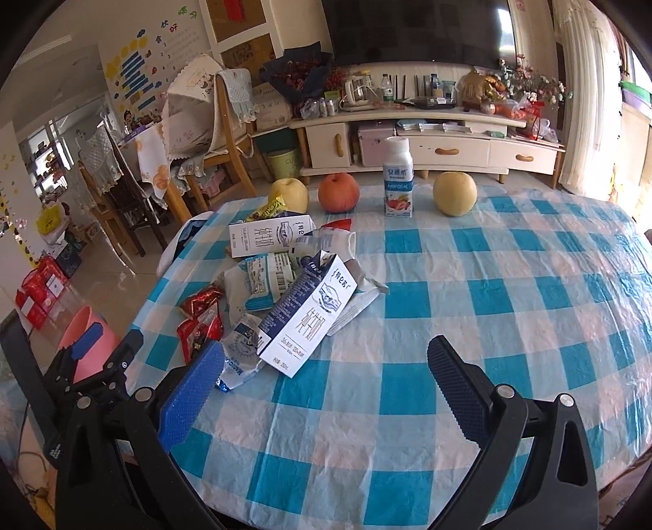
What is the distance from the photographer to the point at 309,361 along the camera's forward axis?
0.864ft

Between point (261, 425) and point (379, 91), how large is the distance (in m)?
1.70

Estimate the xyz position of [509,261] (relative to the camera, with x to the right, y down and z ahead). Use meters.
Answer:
(0.268, -0.013, 0.299)

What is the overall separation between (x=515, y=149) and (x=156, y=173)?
7.089ft

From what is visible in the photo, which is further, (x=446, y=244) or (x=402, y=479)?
(x=446, y=244)

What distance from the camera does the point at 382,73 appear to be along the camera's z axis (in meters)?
1.21

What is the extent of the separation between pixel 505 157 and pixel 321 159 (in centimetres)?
117.7

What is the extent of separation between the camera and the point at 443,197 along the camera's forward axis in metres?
0.38

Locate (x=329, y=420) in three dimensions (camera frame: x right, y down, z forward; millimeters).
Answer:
(2, 145, 211)

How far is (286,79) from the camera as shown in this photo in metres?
1.16

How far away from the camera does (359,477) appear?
0.16 metres

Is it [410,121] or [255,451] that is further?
[410,121]

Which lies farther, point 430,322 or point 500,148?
point 500,148

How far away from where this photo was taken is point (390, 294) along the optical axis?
30.8 cm

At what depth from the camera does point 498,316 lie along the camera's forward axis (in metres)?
0.25

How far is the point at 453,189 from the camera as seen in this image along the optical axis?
0.36 metres

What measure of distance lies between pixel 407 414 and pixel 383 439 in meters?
0.03
